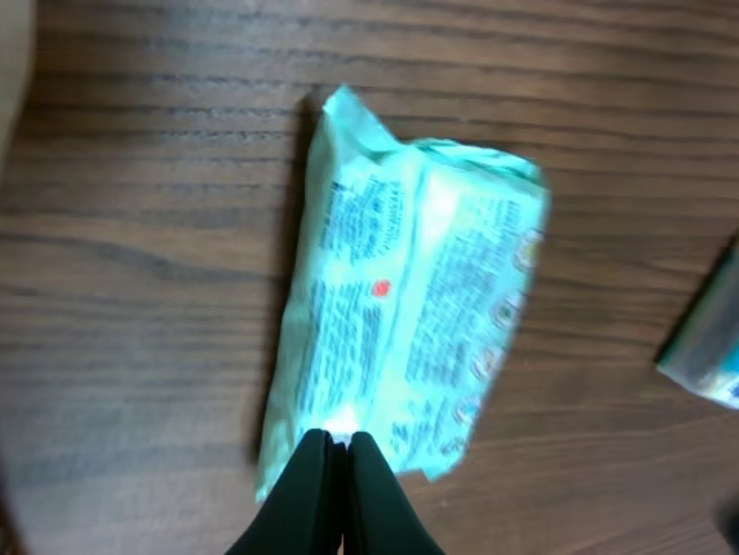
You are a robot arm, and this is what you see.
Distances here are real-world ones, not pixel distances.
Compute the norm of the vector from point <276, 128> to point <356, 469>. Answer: 9.2 cm
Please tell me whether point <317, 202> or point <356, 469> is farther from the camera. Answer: point <317, 202>
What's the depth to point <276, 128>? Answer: 13.2 cm
